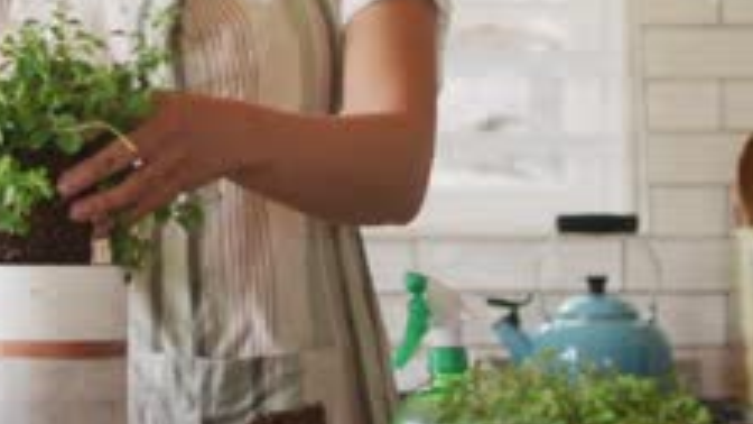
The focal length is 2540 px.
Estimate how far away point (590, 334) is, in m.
4.02
